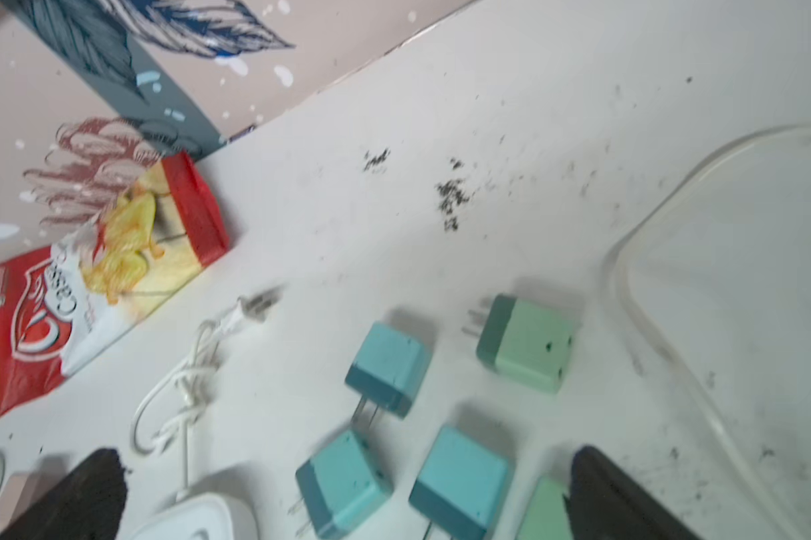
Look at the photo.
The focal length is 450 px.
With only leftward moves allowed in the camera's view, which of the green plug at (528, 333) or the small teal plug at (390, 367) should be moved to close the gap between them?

The green plug.

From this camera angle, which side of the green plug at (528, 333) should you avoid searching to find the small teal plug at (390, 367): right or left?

Right.

